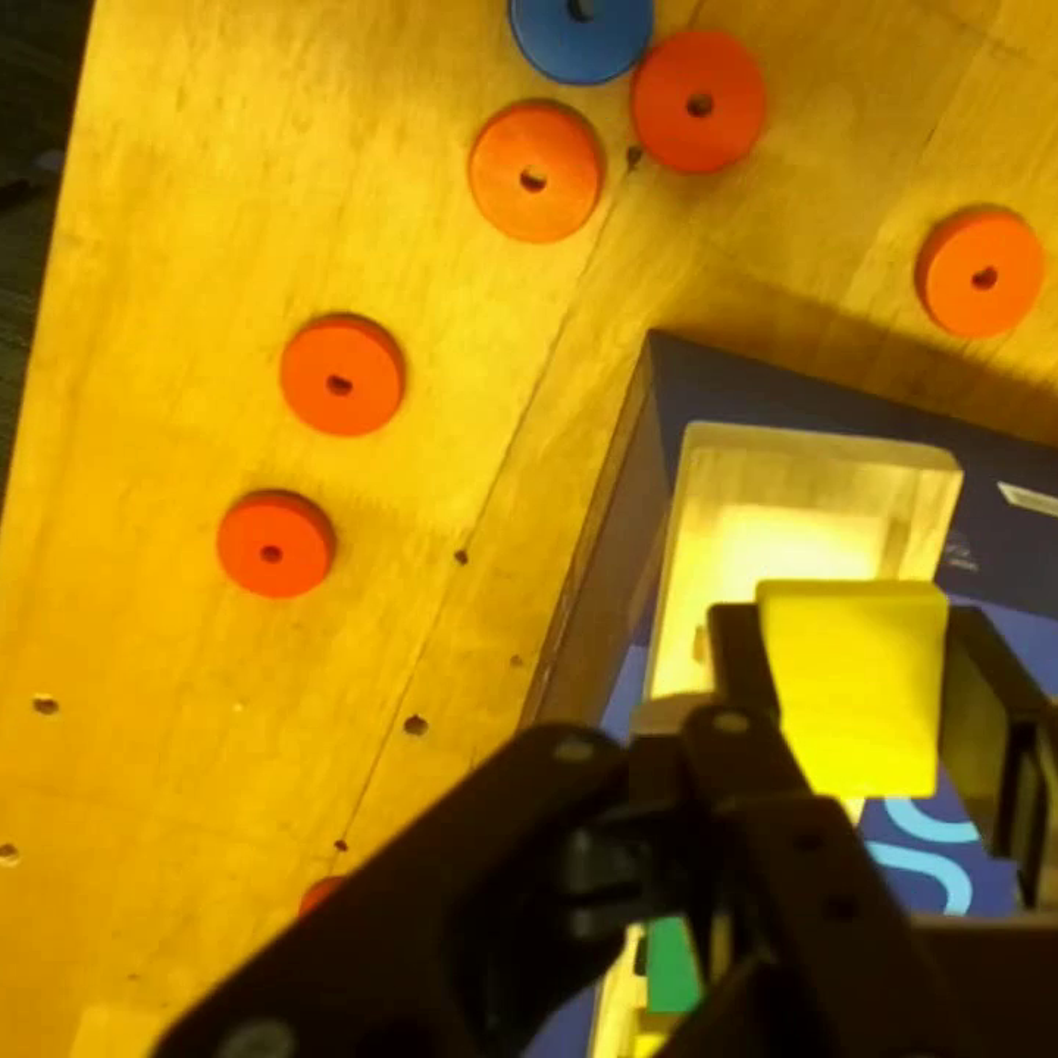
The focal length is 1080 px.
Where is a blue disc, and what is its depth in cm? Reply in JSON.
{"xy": [584, 49], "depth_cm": 28.5}
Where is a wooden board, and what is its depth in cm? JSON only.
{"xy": [263, 203], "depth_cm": 31.0}
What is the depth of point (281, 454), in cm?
35.0
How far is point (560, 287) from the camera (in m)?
0.328
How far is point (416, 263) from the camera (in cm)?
32.1
